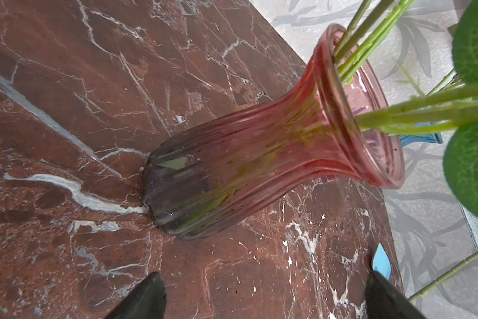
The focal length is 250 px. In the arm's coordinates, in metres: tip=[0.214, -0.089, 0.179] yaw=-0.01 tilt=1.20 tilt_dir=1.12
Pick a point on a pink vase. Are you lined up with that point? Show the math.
Pink vase: at (227, 166)
Spot straight below the gripper: (98, 297)
Gap right in the picture ≈ 0.026 m
Gap up in the picture ≈ 0.077 m
Picture right, in the arm's axes = (cos(yaw), sin(yaw)) = (cos(-0.01), sin(-0.01)) = (1.000, -0.010)
Picture up, in the arm's axes = (-sin(yaw), cos(yaw)) = (0.010, 1.000)
Move = gap right · picture right + gap up · picture up = 0.026 · (1.000, -0.010) + 0.077 · (0.010, 1.000) = (0.027, 0.077) m
Goal = tip + move = (0.214, -0.089) + (0.027, 0.077) = (0.241, -0.012) m
Distance to move = √(0.027² + 0.077²) = 0.082 m
Lined up (within 0.02 m)? 0.082 ≥ 0.02, so no
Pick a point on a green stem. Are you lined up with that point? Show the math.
Green stem: at (359, 54)
Spot straight below the gripper: (98, 297)
Gap right in the picture ≈ 0.051 m
Gap up in the picture ≈ 0.130 m
Picture right, in the arm's axes = (cos(yaw), sin(yaw)) = (cos(-0.01), sin(-0.01)) = (1.000, -0.010)
Picture up, in the arm's axes = (-sin(yaw), cos(yaw)) = (0.010, 1.000)
Move = gap right · picture right + gap up · picture up = 0.051 · (1.000, -0.010) + 0.130 · (0.010, 1.000) = (0.052, 0.129) m
Goal = tip + move = (0.214, -0.089) + (0.052, 0.129) = (0.266, 0.040) m
Distance to move = √(0.052² + 0.129²) = 0.139 m
Lined up (within 0.02 m)? 0.139 ≥ 0.02, so no
